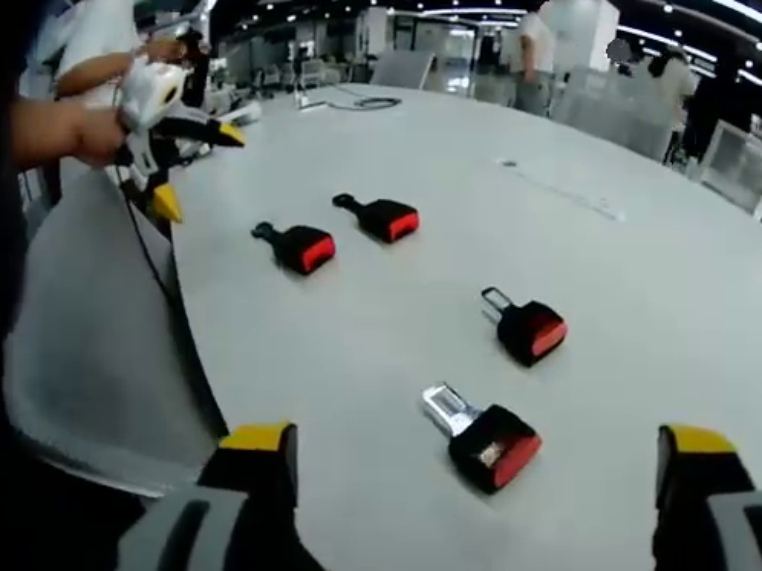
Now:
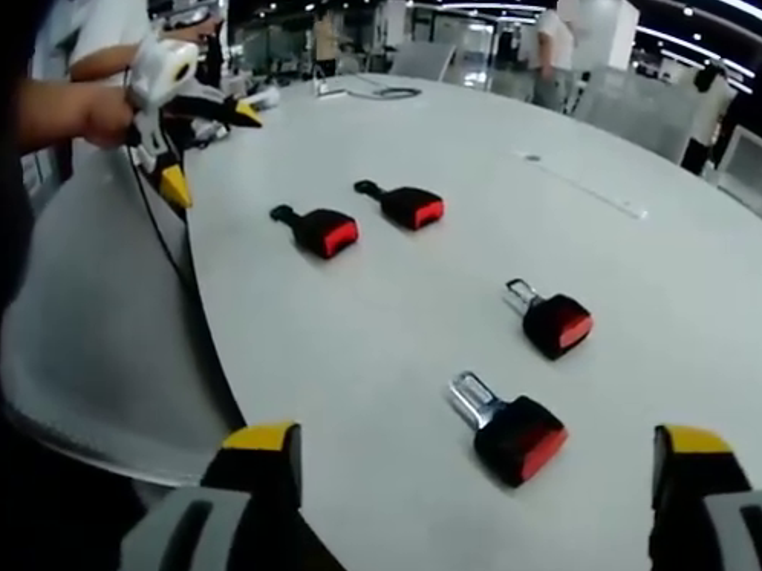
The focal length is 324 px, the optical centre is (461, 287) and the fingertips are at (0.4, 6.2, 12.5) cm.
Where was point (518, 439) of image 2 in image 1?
[490, 447]
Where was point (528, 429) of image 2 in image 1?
[500, 437]
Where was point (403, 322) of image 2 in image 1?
[380, 334]
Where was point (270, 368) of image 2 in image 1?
[255, 381]
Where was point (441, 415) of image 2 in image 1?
[417, 425]
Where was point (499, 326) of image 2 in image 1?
[475, 335]
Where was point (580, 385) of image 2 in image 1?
[557, 390]
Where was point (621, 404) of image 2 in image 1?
[603, 407]
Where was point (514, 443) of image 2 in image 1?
[487, 450]
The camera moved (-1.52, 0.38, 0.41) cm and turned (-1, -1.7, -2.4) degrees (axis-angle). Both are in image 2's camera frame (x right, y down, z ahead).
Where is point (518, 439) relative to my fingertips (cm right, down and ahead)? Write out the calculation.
Same point in image 1: (490, 447)
Lens distortion: too large to triangulate
Depth ≈ 18.5 cm
Right of the camera ≈ 3.5 cm
Down from the camera ≈ 9.5 cm
From the fingertips = (right, down, depth) - fingertips = (3.5, 9.5, 18.5) - (0.4, 6.2, 12.5) = (3.1, 3.3, 6.0) cm
Is that point where the fingertips would close? no
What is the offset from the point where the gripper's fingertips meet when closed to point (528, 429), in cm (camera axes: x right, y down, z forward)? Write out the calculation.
Same point in image 1: (500, 437)
Lens distortion: too large to triangulate
Depth ≈ 19.0 cm
Right of the camera ≈ 4.3 cm
Down from the camera ≈ 9.1 cm
From the fingertips = (right, down, depth) - fingertips = (4.3, 9.1, 19.0) - (0.4, 6.2, 12.5) = (3.9, 2.9, 6.5) cm
Is that point where the fingertips would close? no
